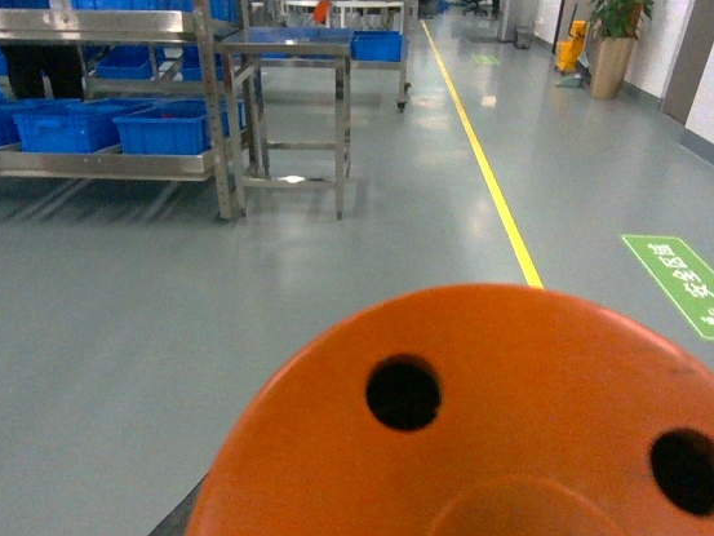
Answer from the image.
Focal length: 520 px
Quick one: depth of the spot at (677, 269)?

216.1 centimetres

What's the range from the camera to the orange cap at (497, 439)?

7.0 centimetres

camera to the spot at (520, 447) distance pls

6.9 centimetres

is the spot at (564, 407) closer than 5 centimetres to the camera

no

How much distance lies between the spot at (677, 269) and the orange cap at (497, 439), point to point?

246.7 centimetres

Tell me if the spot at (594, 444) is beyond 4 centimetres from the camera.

yes

